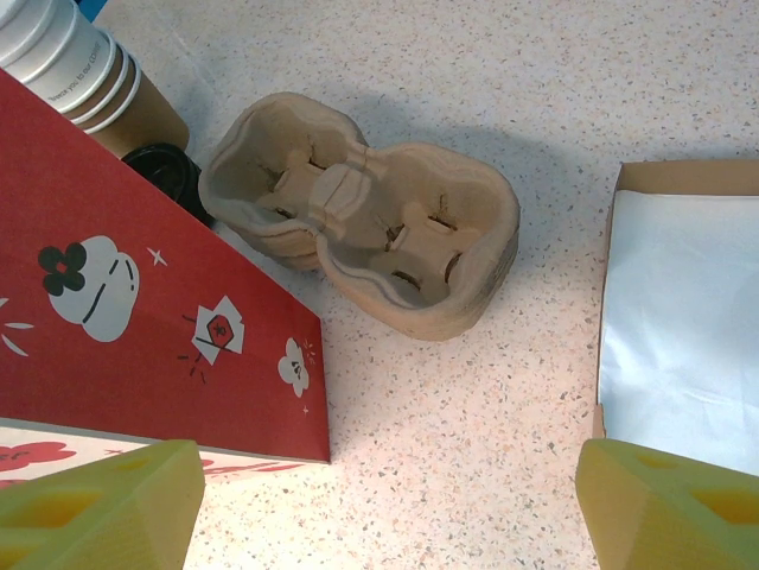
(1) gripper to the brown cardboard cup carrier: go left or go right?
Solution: left
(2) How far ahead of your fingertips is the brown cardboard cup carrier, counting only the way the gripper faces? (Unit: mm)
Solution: 211 mm
